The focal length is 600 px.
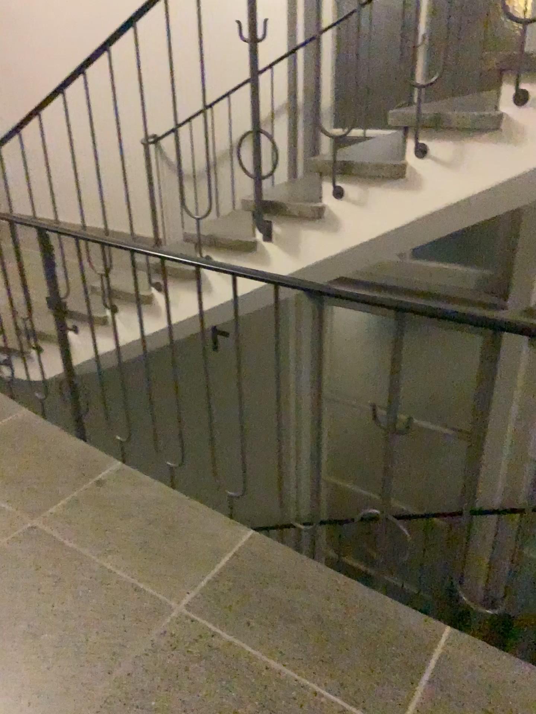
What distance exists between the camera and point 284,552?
1.91 metres

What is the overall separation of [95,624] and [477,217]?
1.83 m

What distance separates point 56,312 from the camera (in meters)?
2.37

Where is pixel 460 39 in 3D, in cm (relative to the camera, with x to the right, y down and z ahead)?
(106, -170, 326)

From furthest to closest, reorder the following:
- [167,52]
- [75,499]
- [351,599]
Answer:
[167,52] → [75,499] → [351,599]

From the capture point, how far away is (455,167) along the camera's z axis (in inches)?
76.4

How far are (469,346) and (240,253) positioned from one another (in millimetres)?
2416

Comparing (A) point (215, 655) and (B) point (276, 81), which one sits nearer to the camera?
(A) point (215, 655)

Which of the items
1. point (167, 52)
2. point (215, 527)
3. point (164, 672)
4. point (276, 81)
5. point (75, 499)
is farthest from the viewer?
point (276, 81)

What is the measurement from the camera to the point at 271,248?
2377 mm

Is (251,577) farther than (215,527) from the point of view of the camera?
No

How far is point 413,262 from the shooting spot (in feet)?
13.8

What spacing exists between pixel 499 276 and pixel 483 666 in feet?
9.37

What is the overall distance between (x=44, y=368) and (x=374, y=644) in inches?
77.8

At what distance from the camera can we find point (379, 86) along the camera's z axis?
11.8 feet

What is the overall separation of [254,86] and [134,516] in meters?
2.01

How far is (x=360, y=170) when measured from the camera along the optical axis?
2084 mm

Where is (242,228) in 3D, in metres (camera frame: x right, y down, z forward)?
(-0.11, -0.54, 2.66)

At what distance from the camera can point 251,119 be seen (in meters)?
2.39

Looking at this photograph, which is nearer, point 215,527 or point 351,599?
point 351,599

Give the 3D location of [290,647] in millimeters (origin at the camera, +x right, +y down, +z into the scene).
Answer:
(63, 801, 1603)

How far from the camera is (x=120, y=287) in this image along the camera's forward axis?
2805 millimetres

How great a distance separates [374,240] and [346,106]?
1.74m
